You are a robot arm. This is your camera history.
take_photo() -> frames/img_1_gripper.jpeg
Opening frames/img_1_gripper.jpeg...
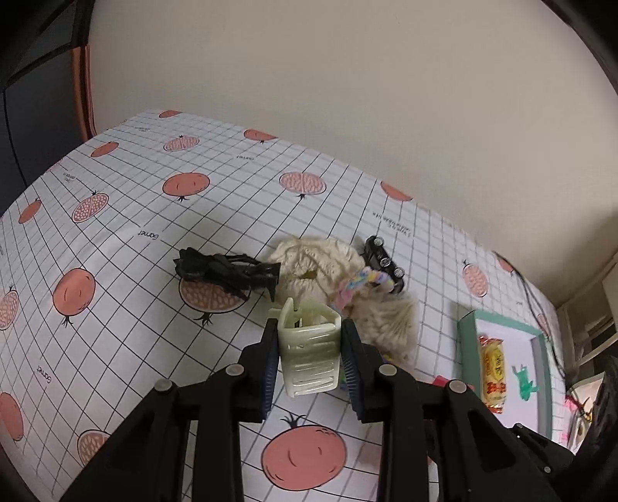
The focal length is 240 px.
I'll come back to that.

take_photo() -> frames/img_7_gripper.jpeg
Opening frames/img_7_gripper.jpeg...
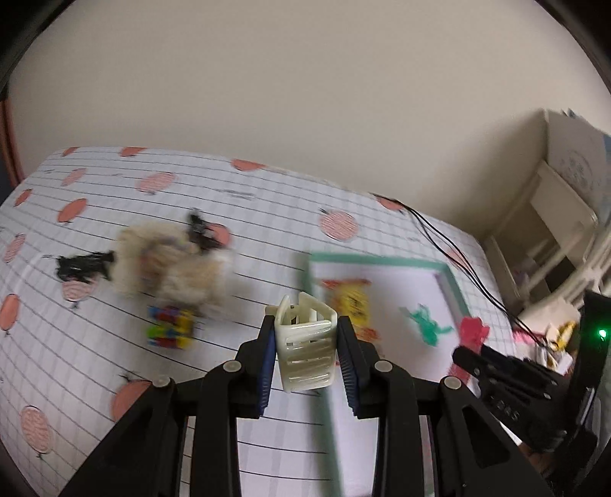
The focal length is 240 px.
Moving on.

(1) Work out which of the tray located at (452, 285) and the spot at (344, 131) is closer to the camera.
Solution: the tray located at (452, 285)
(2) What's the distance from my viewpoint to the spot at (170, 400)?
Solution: 58 millimeters
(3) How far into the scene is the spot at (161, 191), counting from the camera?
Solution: 317 millimeters
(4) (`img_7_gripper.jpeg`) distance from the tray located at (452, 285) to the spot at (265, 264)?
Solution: 274 millimeters
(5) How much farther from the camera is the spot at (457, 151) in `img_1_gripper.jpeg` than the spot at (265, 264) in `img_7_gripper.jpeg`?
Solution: 60 millimeters
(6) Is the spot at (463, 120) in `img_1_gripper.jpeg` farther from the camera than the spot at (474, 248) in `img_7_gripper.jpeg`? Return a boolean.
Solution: false
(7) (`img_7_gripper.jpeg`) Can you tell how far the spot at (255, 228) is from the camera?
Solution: 312 millimeters
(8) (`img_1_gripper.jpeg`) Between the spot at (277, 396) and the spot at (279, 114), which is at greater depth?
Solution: the spot at (279, 114)
